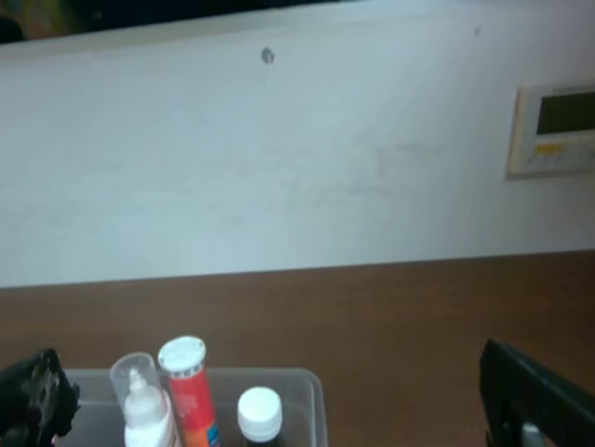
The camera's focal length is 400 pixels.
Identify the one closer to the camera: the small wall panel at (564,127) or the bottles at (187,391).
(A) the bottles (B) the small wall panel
(A) the bottles
